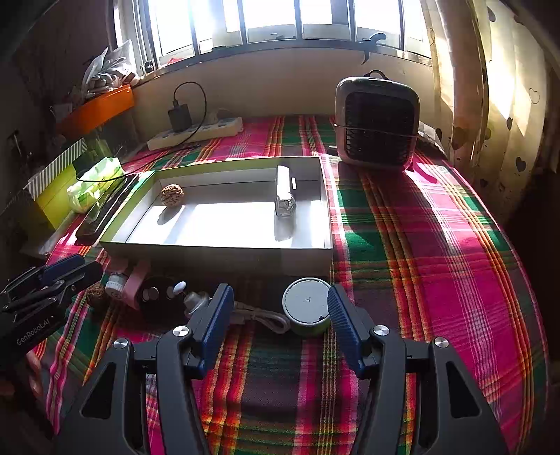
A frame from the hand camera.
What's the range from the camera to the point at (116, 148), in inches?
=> Estimated at 18.0 in.
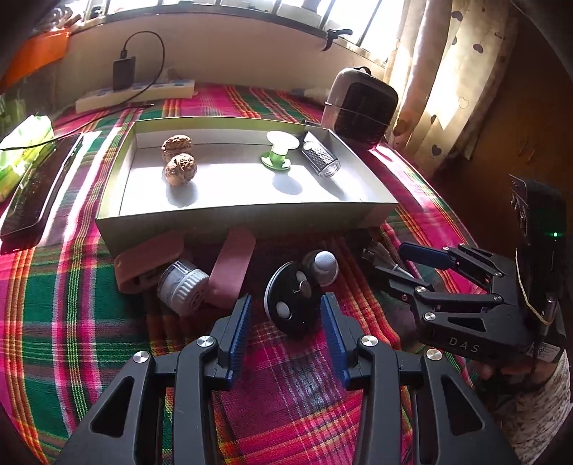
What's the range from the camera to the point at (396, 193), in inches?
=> Estimated at 11.4 in.
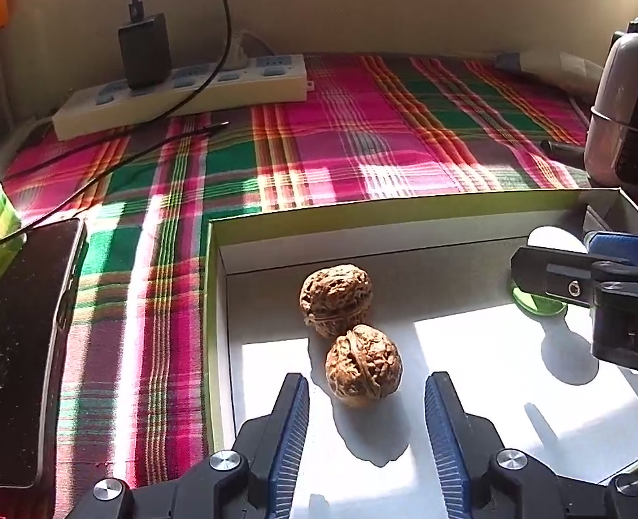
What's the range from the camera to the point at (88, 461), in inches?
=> Estimated at 5.1 in.
